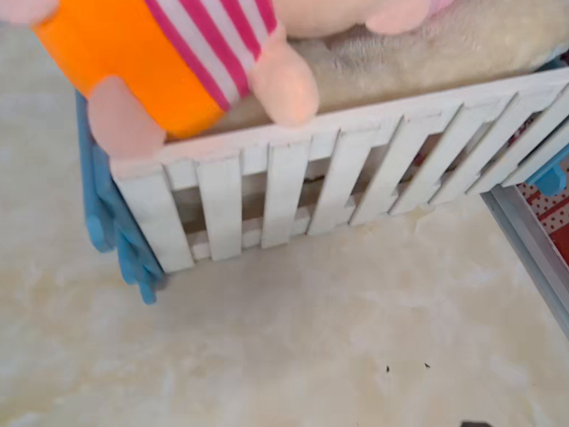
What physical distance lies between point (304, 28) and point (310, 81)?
0.081 feet

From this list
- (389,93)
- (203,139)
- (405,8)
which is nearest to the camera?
(203,139)

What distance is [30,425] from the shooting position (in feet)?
0.62

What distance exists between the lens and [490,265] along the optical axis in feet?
0.87

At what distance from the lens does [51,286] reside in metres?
0.22

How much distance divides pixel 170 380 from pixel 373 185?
160mm

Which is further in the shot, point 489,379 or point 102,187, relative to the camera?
point 489,379

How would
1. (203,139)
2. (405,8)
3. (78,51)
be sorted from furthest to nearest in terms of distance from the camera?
1. (405,8)
2. (203,139)
3. (78,51)

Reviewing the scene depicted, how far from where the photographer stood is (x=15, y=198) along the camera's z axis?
0.25 metres

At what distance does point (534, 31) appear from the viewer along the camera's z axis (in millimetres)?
229

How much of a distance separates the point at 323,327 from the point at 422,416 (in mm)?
75

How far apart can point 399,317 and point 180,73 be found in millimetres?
188

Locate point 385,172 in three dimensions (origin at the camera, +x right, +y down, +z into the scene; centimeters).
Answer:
(5.7, -2.1, 21.4)

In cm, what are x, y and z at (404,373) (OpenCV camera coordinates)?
(7.4, 9.3, 22.6)

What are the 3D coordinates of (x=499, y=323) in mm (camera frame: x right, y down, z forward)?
(143, 69, 248)

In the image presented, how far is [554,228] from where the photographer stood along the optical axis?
0.31 metres

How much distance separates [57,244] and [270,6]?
7.42 inches

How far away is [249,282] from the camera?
240 mm

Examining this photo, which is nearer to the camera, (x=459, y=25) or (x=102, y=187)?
(x=102, y=187)

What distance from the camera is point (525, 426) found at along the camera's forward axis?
0.22 metres

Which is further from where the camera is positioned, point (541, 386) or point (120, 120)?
point (541, 386)

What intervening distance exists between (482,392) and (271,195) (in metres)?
0.17

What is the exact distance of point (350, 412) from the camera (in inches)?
8.34
